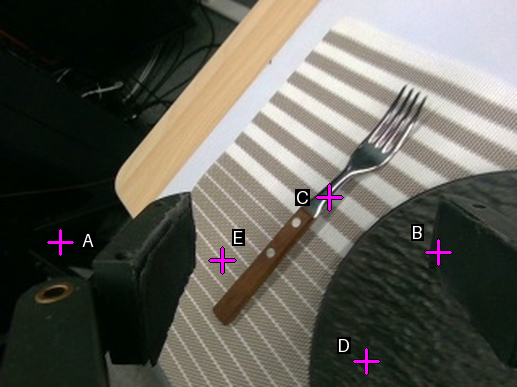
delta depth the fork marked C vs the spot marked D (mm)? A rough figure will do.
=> 58 mm
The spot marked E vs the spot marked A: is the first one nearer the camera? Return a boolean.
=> True
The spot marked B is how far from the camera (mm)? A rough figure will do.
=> 97 mm
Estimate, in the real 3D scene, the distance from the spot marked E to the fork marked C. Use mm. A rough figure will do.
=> 95 mm
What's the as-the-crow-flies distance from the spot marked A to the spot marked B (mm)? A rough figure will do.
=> 1192 mm
